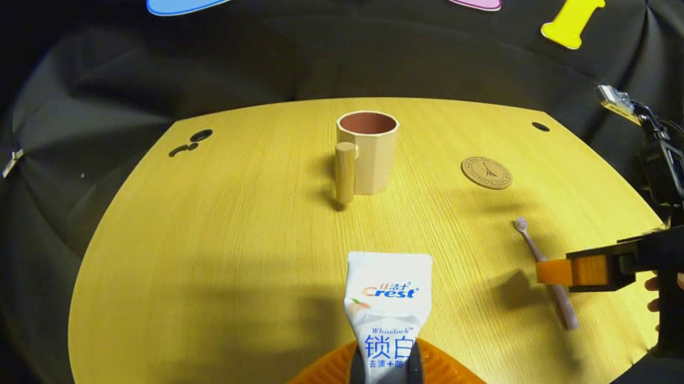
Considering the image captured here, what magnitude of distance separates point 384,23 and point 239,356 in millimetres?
636

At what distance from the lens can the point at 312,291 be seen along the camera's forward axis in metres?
0.24

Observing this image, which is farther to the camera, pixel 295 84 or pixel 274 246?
pixel 295 84

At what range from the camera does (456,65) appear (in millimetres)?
539

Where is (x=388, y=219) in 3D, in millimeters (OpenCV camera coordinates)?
(55, 36, 317)

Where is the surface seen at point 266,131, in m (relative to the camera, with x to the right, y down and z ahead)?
(-0.150, -0.136, 0.505)

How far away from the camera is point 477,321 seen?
0.664 feet

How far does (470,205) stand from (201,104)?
0.61 m

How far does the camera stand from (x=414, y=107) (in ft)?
1.89

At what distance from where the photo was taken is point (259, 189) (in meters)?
0.37

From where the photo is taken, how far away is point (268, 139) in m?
0.48

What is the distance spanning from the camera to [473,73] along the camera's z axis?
1.827 ft

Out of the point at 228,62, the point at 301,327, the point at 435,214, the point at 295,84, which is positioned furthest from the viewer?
the point at 295,84

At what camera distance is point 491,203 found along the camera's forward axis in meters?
0.33

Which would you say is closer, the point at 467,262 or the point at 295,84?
the point at 467,262

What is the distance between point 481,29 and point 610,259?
1.956ft

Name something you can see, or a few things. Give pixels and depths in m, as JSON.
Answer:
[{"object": "yellow wooden desktop", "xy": [213, 252], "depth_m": 0.283}, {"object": "beige cup", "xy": [367, 153], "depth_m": 0.307}, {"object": "round cork coaster", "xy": [487, 172], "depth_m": 0.389}, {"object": "white toothpaste tube", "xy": [388, 312], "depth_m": 0.120}, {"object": "toothbrush", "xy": [566, 310], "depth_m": 0.185}]

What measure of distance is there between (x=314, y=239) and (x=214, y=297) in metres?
0.13
